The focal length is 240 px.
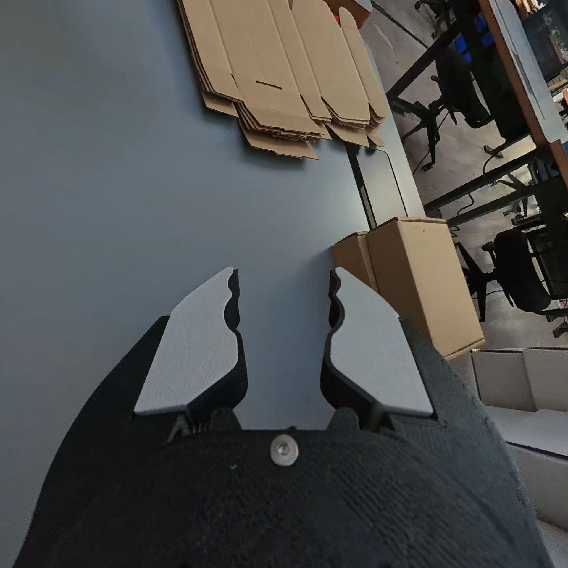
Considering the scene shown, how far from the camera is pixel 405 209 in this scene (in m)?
0.426

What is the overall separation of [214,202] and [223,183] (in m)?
0.027

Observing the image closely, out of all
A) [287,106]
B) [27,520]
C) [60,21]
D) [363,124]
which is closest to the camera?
[27,520]

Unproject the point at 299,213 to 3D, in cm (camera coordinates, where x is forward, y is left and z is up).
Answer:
(29.7, -2.0, 8.8)

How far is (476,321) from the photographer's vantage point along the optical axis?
0.918 ft

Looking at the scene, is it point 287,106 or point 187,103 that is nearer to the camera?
point 187,103

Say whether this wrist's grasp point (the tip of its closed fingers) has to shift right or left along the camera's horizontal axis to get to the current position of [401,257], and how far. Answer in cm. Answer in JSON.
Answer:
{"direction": "right", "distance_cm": 12.2}

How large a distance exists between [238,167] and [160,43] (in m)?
0.149

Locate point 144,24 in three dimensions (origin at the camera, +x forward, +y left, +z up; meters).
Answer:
(0.247, 0.145, 0.270)

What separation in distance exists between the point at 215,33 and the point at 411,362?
395 mm

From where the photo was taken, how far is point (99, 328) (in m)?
0.173

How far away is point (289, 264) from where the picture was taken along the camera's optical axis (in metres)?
0.271

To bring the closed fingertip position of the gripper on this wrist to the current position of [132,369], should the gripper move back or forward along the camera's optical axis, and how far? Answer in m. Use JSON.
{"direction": "back", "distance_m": 0.074}

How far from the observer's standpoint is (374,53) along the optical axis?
2.198 m

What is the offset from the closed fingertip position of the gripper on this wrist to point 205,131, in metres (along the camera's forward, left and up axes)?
(0.111, 0.085, 0.156)

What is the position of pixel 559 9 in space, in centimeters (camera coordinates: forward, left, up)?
(152.1, -175.9, 175.1)

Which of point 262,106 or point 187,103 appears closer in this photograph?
point 187,103

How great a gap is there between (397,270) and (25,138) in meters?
0.334

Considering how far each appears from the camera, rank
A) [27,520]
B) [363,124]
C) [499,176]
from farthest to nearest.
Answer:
[499,176] → [363,124] → [27,520]

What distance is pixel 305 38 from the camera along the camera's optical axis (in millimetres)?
362

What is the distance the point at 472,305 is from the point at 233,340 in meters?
0.316

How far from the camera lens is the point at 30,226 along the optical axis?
6.55 inches

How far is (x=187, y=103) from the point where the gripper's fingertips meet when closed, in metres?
0.235

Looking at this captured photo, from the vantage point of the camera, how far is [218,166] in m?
0.254

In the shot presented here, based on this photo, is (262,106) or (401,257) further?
(262,106)

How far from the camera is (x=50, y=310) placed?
0.161m
